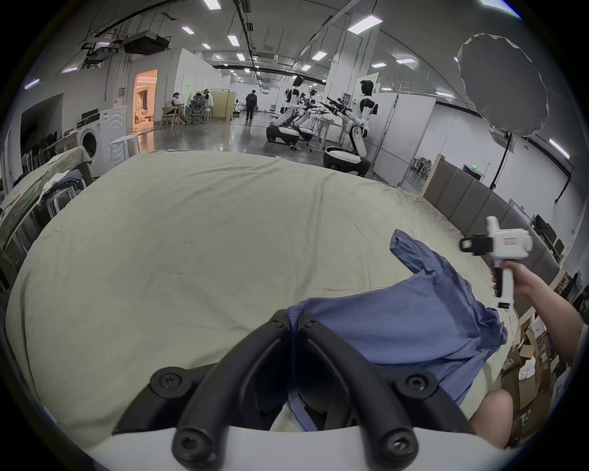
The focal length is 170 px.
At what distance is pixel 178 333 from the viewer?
172 millimetres

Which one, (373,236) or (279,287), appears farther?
(373,236)

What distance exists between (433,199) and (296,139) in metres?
3.205

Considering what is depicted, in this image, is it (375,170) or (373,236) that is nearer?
(373,236)

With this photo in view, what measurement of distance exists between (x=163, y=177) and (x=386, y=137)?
363.5 cm

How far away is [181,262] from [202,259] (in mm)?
41

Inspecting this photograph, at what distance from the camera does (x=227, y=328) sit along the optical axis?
0.199 m

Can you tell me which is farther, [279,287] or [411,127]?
[411,127]

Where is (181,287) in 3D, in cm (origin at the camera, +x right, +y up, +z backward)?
(-17.4, -7.9, -22.5)

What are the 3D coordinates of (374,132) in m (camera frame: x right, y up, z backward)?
(1.718, 2.223, -3.063)

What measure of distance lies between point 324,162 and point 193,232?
267.2 centimetres

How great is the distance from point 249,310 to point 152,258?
0.204 m

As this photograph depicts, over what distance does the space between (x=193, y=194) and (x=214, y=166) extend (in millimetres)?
250

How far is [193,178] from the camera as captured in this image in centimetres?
49.9

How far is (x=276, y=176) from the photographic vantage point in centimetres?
63.8

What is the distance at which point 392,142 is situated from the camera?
2598mm

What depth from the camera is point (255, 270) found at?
28.6cm

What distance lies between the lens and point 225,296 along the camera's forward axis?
0.770 feet

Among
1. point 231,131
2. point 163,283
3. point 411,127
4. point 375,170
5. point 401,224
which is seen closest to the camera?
point 163,283

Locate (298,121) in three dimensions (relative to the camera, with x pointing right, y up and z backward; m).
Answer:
(0.103, 3.263, -4.262)

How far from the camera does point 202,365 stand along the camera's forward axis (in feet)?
0.498

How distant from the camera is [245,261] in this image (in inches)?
11.69

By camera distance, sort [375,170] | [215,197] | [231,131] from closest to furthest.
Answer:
[215,197] < [375,170] < [231,131]
